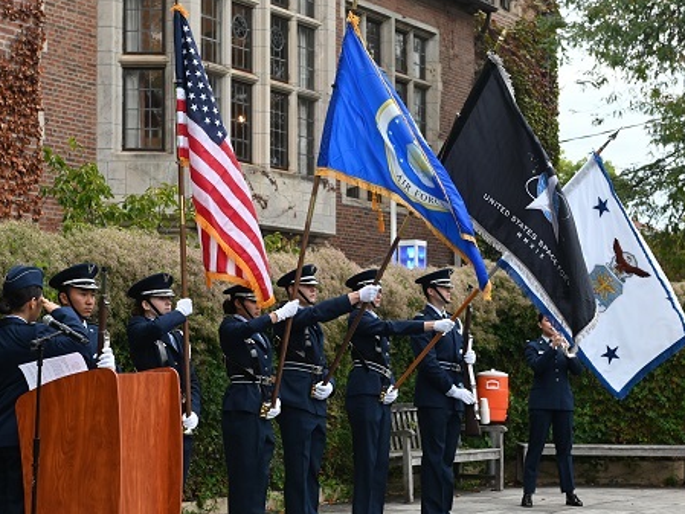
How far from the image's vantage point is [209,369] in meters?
13.0

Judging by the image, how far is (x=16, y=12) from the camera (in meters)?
16.3

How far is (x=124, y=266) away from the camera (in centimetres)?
1187

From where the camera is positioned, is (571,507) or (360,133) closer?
(360,133)

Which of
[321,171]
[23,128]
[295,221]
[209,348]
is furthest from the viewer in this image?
[295,221]

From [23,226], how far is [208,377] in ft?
7.92

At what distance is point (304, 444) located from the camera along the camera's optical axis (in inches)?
431

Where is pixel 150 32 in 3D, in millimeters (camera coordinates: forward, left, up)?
(18486, 2380, 2777)

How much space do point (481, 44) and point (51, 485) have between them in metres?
18.9

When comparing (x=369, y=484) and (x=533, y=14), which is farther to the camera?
(x=533, y=14)

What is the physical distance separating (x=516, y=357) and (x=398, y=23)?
24.8 feet

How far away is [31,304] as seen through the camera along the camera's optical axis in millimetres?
8176

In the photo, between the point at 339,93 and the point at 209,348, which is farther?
the point at 209,348

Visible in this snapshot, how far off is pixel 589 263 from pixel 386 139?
550cm

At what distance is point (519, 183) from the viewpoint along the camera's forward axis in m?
12.1

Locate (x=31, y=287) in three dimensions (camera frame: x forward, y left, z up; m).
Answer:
(8.09, 1.69, -0.17)

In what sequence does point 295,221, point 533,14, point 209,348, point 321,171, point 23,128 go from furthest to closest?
point 533,14 > point 295,221 > point 23,128 > point 209,348 > point 321,171

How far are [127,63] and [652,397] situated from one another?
757 centimetres

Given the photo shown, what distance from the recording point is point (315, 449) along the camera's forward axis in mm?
11178

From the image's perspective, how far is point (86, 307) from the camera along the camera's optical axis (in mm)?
8888

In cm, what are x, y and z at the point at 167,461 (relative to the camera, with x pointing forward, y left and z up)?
(785, 92, -107)

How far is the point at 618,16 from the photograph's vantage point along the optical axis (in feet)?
73.6

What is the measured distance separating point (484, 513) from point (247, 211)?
5239 mm
